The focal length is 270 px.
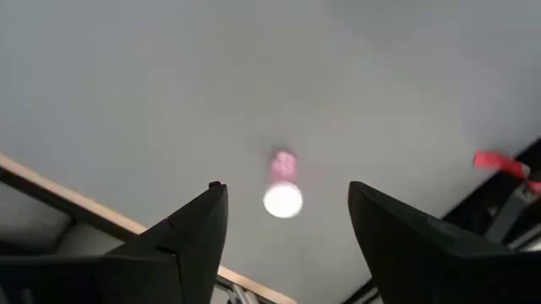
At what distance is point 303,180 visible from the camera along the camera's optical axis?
0.828ft

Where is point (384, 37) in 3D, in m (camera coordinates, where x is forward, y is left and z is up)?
(0.195, -0.081, 0.080)

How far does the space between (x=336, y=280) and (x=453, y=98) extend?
0.707 feet

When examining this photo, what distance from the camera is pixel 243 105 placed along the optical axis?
22.8cm

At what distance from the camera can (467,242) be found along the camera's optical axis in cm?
6.4

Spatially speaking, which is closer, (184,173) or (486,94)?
(486,94)

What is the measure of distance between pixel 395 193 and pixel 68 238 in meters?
0.339

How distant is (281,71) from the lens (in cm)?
21.3

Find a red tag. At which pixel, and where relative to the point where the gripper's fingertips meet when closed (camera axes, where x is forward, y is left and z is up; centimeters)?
(499, 162), offset (11.4, -17.6, 0.9)

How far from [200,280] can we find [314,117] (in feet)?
0.569

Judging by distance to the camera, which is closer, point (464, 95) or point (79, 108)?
point (464, 95)

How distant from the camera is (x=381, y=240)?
84 mm

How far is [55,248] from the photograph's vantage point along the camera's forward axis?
0.305m

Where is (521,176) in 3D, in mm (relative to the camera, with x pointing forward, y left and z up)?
(223, -204, -21)

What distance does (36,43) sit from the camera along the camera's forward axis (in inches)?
8.77

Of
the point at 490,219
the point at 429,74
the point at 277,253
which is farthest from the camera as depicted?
the point at 277,253

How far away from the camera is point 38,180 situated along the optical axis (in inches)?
11.08
